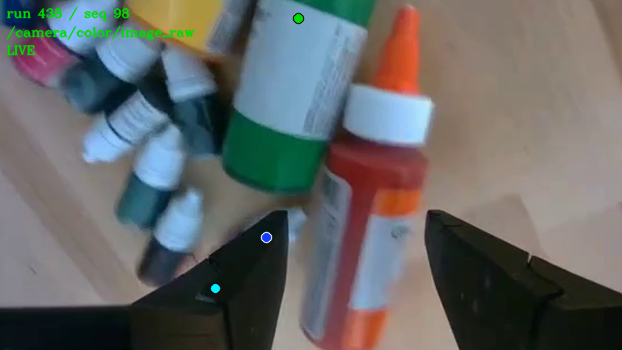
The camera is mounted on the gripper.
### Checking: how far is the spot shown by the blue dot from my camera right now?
About 3.4 inches from the camera.

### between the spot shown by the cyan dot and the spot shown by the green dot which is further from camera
the spot shown by the green dot

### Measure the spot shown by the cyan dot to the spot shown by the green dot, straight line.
I'd say 2.9 inches.

